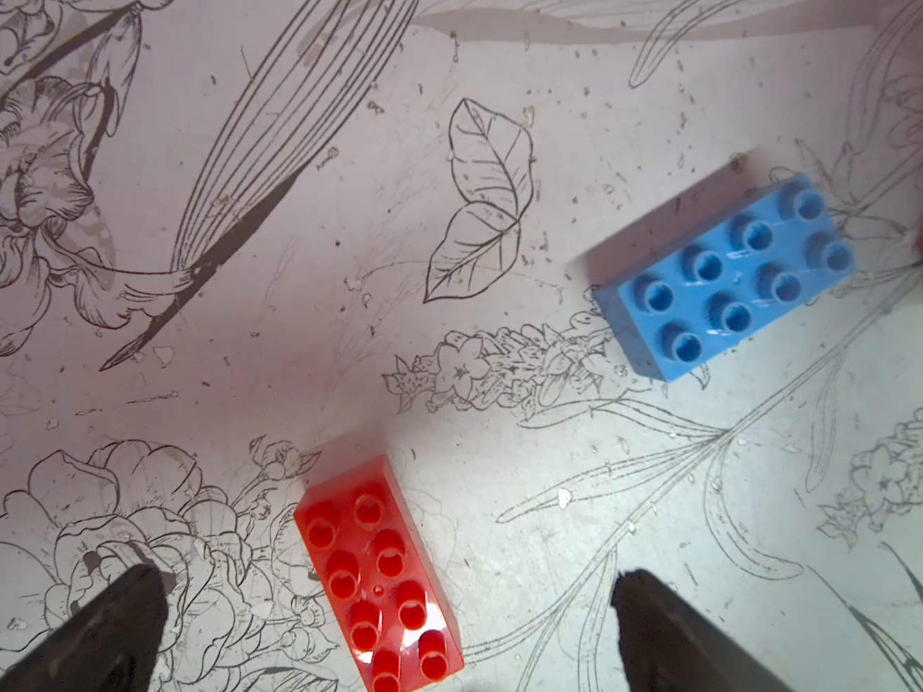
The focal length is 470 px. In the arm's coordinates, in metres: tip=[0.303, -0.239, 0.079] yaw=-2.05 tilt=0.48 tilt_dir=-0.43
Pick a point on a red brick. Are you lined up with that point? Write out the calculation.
Red brick: pixel (379, 581)
Where the gripper would land: (398, 504)
Error right in the picture ~ -0.006 m
Error up in the picture ~ -0.022 m
Picture right, in the arm's axes = (cos(yaw), sin(yaw)) = (cos(-2.05), sin(-2.05)) = (-0.461, -0.887)
Picture up, in the arm's axes = (-sin(yaw), cos(yaw)) = (0.887, -0.461)
Move = error right * picture right + error up * picture up = -0.006 * (-0.461, -0.887) + (-0.022) * (0.887, -0.461) = (-0.017, 0.015) m
Target = tip + move = (0.303, -0.239) + (-0.017, 0.015) = (0.286, -0.224) m
Distance to move = sqrt((-0.017)**2 + 0.015**2) = 0.023 m
Lined up (within 0.02 m)? 0.023 >= 0.02, so no
